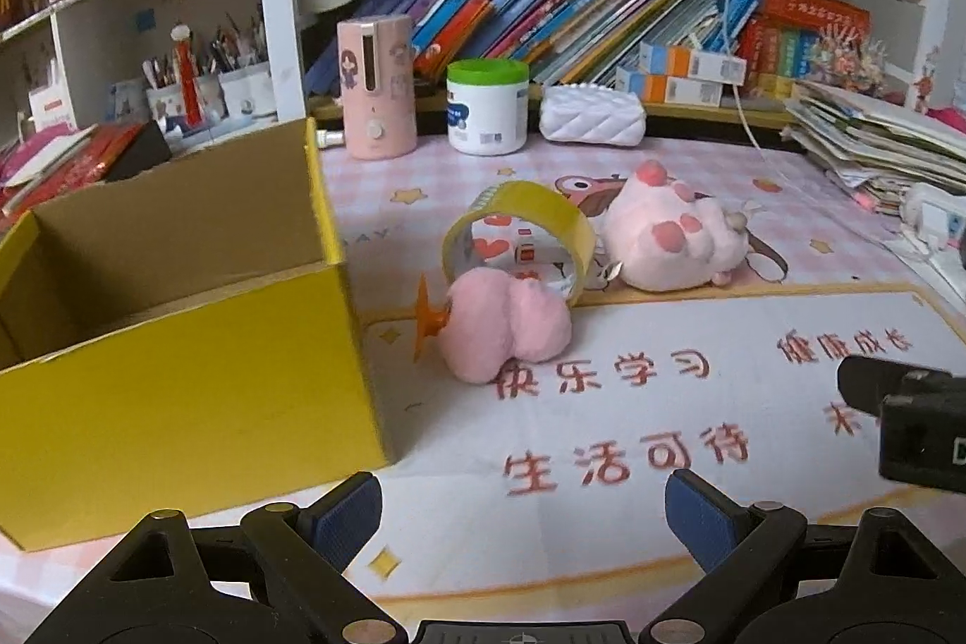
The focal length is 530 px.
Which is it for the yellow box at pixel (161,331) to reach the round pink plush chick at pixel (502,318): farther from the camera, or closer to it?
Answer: farther
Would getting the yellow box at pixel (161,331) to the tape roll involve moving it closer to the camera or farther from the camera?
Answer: farther
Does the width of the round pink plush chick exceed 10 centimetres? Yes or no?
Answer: No
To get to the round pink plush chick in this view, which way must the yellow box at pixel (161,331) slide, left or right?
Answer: right
